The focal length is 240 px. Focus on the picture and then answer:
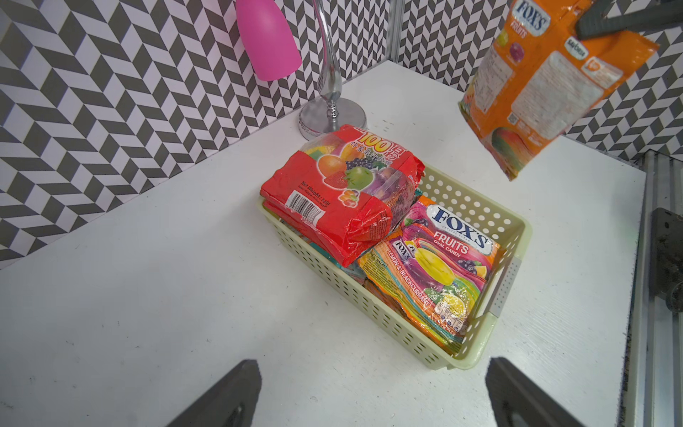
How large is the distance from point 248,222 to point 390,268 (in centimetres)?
24.8

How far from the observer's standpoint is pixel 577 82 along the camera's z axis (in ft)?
0.731

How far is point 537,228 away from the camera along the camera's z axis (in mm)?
403

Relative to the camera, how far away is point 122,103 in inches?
13.53

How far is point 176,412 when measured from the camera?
0.251m

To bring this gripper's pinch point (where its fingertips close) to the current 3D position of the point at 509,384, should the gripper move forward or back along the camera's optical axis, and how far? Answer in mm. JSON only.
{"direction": "back", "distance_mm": 22}

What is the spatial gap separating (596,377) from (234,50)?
2.274ft

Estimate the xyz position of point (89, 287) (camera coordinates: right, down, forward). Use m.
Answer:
(-0.365, 0.076, 0.322)

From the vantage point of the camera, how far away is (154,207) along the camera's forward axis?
1.315 feet

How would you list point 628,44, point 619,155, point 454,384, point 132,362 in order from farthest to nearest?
point 619,155
point 132,362
point 628,44
point 454,384

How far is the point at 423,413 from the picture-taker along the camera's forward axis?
258 mm

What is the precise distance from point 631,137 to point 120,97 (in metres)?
0.980

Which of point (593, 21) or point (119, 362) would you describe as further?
point (119, 362)

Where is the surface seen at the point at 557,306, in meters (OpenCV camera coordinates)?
(0.273, 0.103, 0.331)

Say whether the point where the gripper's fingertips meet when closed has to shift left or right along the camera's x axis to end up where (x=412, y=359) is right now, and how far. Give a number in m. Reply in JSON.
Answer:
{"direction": "right", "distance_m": 0.063}

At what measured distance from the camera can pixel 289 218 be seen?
0.941ft

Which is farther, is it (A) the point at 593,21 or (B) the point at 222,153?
(B) the point at 222,153

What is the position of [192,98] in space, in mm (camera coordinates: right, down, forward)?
(-284, -204, 405)

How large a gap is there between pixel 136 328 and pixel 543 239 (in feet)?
1.940

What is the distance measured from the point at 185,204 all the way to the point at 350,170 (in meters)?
0.308

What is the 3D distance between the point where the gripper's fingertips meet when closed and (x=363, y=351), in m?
0.214

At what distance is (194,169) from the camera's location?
45.4 cm

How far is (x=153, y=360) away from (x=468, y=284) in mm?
375

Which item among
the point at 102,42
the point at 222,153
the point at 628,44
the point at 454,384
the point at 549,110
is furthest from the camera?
the point at 222,153

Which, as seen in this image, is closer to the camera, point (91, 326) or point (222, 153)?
point (91, 326)

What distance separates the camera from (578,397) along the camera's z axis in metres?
0.273

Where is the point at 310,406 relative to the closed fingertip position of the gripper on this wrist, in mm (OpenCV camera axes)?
(-54, 131, 162)
